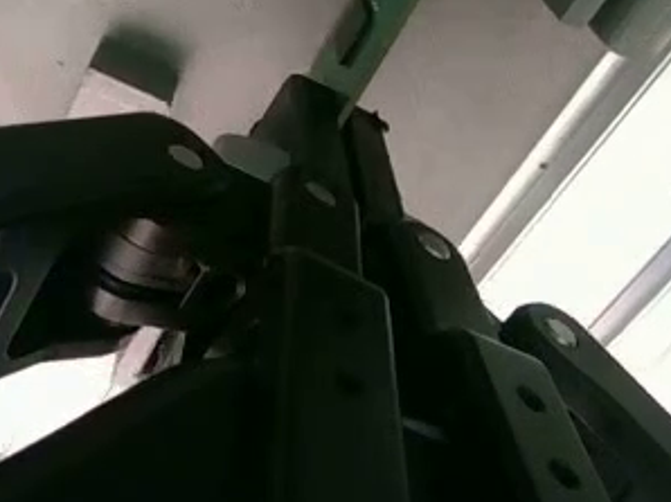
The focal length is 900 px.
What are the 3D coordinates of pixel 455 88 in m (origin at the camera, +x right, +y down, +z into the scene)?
(0.024, -0.033, 0.180)

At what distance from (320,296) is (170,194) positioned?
27 millimetres

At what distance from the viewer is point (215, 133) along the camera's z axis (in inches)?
7.17

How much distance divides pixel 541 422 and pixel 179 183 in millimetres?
52

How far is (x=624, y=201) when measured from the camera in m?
0.207

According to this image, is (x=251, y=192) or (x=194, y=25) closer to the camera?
(x=251, y=192)

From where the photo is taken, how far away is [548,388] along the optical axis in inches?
4.08

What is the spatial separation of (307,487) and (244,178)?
65 millimetres

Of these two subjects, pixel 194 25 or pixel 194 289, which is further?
pixel 194 25

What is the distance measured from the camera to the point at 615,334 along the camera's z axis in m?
0.230

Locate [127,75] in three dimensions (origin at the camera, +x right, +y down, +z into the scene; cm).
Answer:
(-4.0, -3.4, 16.7)

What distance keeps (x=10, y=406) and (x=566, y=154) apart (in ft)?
0.514

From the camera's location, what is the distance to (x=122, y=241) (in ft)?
0.362

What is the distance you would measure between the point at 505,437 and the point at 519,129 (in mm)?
107

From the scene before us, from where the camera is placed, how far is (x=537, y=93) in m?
0.182

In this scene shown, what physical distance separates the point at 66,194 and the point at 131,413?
0.029 metres

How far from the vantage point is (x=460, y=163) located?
0.624 feet

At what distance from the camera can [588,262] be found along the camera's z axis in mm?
217

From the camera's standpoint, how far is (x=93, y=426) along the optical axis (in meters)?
0.078

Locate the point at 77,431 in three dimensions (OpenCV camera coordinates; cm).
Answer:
(-2.2, 1.6, 7.7)

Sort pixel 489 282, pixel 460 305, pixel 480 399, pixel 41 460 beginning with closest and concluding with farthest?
1. pixel 41 460
2. pixel 480 399
3. pixel 460 305
4. pixel 489 282

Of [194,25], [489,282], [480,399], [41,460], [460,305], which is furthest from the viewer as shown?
[489,282]

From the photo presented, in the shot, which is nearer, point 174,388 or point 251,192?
point 174,388
